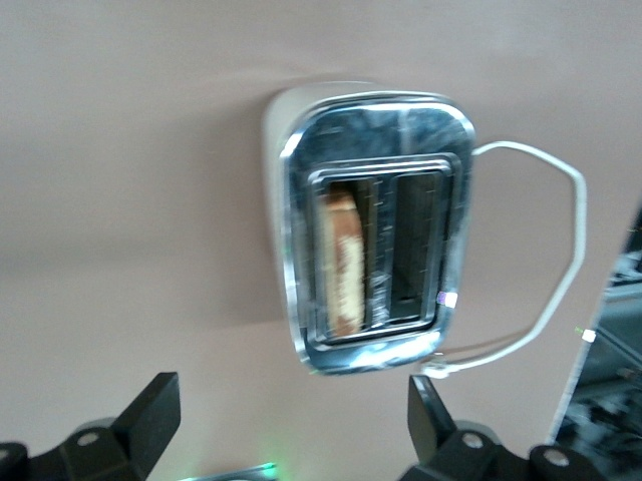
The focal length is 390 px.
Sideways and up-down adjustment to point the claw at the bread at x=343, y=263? right by 0.025 metres and up by 0.034 metres
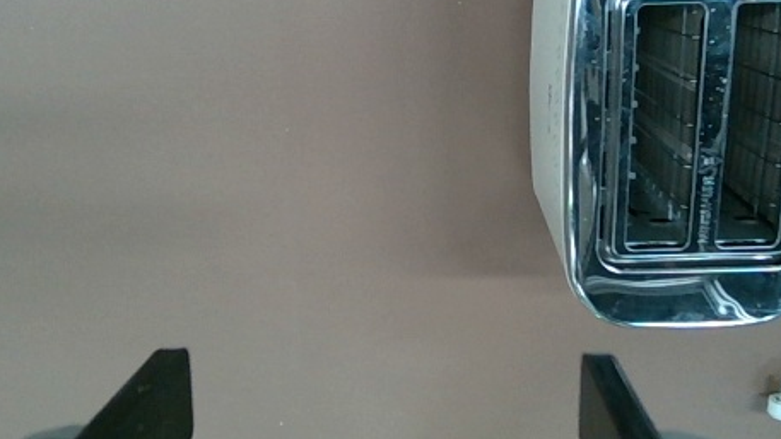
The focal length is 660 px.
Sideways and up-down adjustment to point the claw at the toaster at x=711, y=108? right by 0.162 metres and up by 0.047 metres
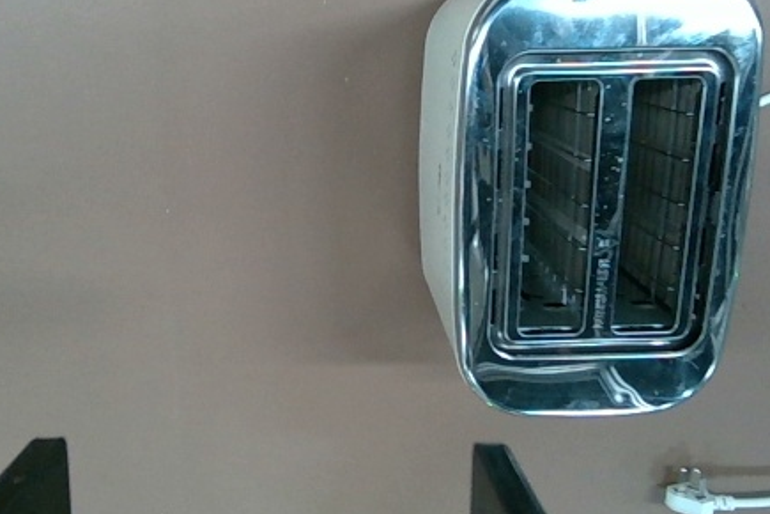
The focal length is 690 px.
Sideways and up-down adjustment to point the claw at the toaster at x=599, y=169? right by 0.157 metres and up by 0.058 metres
